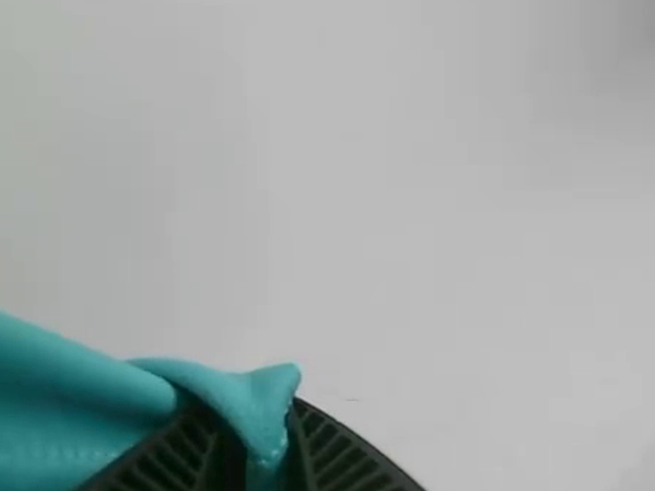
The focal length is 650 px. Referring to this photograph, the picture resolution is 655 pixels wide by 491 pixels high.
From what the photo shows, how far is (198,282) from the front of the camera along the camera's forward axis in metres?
0.295

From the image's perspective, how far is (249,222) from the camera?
0.300m

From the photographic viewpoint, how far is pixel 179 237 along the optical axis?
0.293m

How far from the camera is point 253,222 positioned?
301mm

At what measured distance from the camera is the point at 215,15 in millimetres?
289

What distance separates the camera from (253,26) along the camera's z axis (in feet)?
0.965

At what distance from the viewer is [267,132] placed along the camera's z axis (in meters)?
0.302

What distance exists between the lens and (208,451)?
0.108 m
